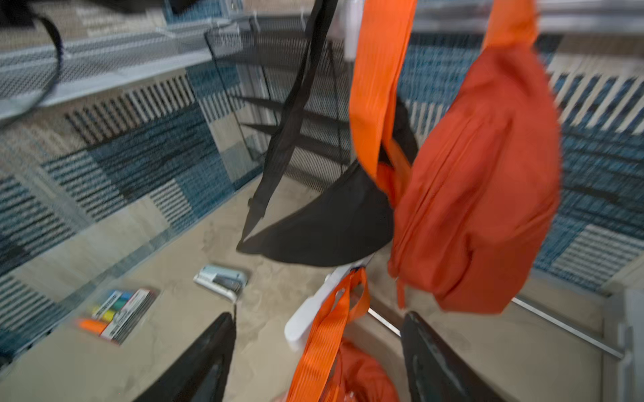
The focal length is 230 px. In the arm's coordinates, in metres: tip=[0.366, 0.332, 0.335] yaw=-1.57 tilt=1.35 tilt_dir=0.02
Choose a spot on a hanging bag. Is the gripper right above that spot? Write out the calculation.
Hanging bag: at (481, 194)
Going straight down, the gripper lands: below the image
Gap right in the image: about 0.120 m
Gap up in the image: about 0.093 m
Image right, in the arm's axes = (cos(yaw), sin(yaw)) = (cos(-1.57), sin(-1.57)) = (0.001, -1.000)
Image up, in the arm's axes = (-sin(yaw), cos(yaw)) = (1.000, 0.001)
Move = gap right * image right + gap up * image up = 0.120 * (0.001, -1.000) + 0.093 * (1.000, 0.001) = (0.093, -0.120) m
Target = tip + move = (0.366, 0.332) + (0.093, -0.120) = (0.459, 0.212) m
Distance to move = sqrt(0.093^2 + (-0.120)^2) = 0.152 m
Lined up (within 0.02 m)? 0.152 >= 0.02, so no
